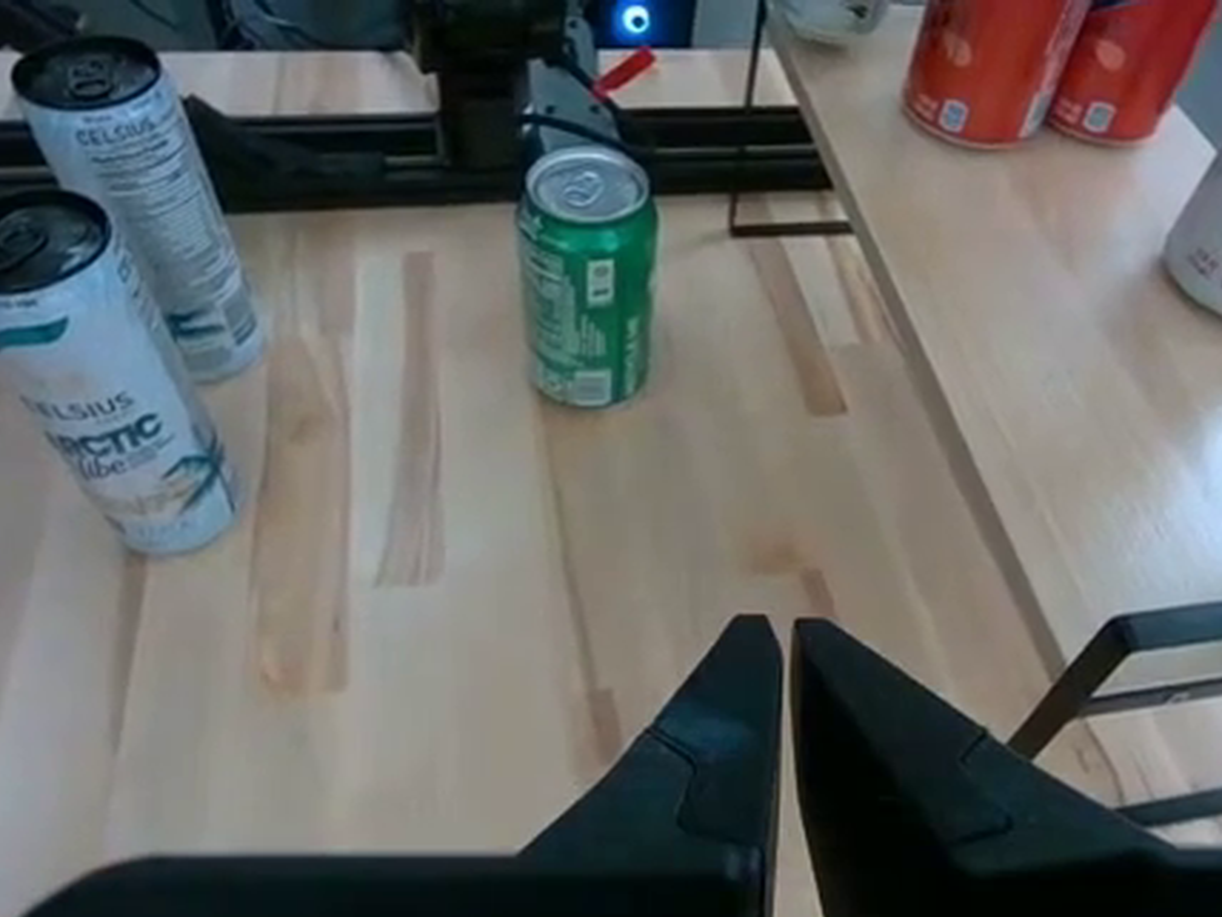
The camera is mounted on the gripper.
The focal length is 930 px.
(1) In the photo, is the silver can seen at (29, 261) further right or further left than the green can seen at (589, 209)?
Solution: left
(2) Hey, can you tell me if the green can seen at (589, 209) is narrower than 3 centimetres?
Solution: no
